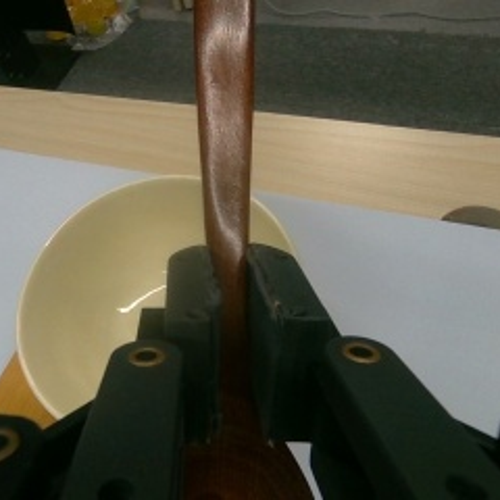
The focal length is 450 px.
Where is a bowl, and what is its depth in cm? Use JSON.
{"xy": [96, 278], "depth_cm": 23.0}
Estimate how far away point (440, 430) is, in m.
0.055
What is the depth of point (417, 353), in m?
0.217
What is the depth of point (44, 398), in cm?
17.0
